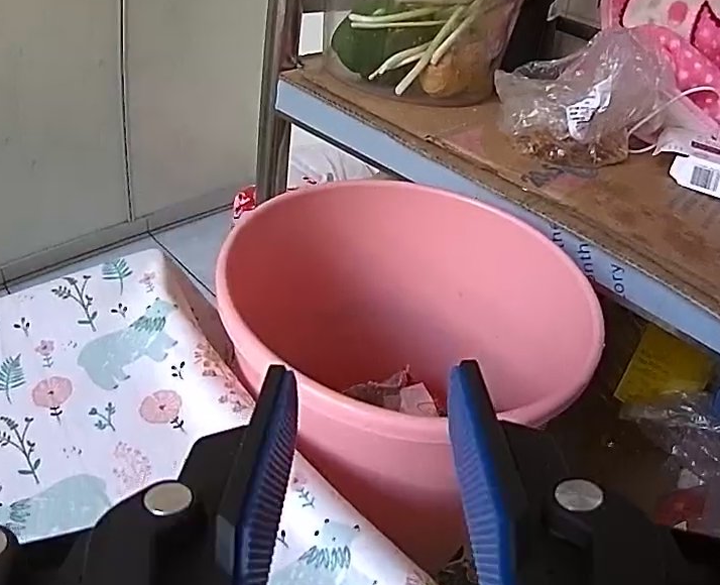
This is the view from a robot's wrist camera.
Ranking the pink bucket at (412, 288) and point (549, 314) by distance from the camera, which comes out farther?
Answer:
the pink bucket at (412, 288)
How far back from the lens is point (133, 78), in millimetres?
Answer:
approximately 989 mm
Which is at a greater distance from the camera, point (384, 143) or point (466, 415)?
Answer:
point (384, 143)
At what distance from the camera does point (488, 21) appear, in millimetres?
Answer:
approximately 540 mm
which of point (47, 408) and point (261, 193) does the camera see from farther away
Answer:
point (261, 193)
